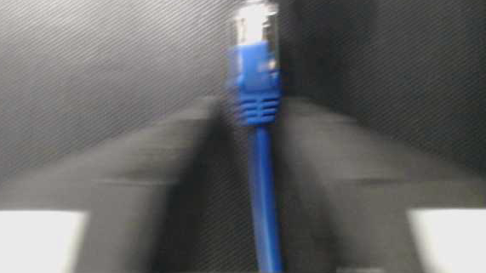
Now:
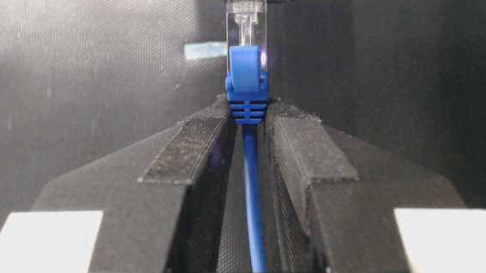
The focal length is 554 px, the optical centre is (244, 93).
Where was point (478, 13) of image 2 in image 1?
out of view
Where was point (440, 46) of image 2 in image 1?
out of view
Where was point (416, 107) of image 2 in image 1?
out of view
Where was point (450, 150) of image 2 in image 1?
out of view
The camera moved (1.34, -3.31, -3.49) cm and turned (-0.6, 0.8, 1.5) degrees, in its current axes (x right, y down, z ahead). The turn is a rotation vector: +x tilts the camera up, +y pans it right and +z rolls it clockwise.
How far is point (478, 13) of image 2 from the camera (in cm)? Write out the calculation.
Same point in image 1: out of view, so can't triangulate
Depth ≈ 21.0 cm
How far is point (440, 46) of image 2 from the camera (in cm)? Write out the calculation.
Same point in image 1: out of view, so can't triangulate
Depth ≈ 20.9 cm
